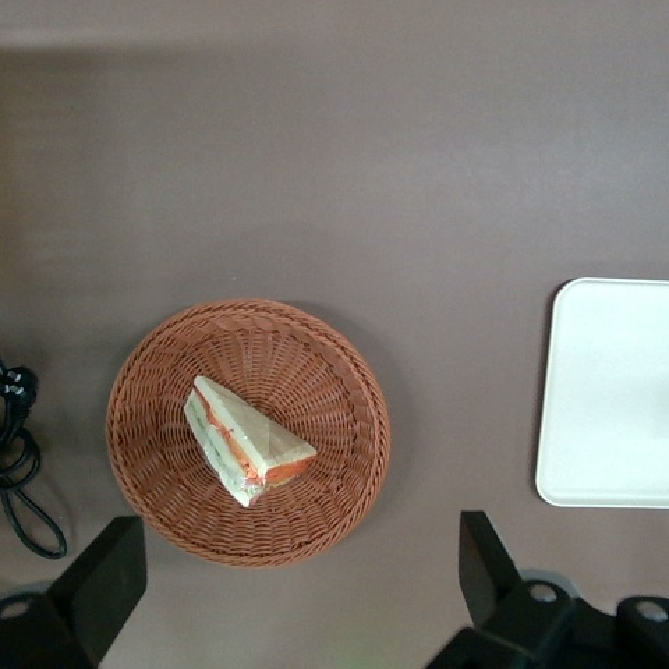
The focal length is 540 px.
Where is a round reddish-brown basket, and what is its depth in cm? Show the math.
Position in the image: (342, 488)
Opposite edges: (106, 433), (390, 433)
Size in the image = 390 - 106 = 284 px
Physical size ~ 29.2 cm
Distance = focal length * physical size / size in the image = 540 * 29.2 / 284 = 55.5 cm
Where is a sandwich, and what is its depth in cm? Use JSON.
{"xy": [244, 443], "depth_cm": 50.4}
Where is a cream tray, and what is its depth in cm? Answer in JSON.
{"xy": [619, 418], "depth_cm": 61.5}
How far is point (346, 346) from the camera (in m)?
0.534
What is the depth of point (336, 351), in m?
0.542
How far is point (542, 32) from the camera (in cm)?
53.8
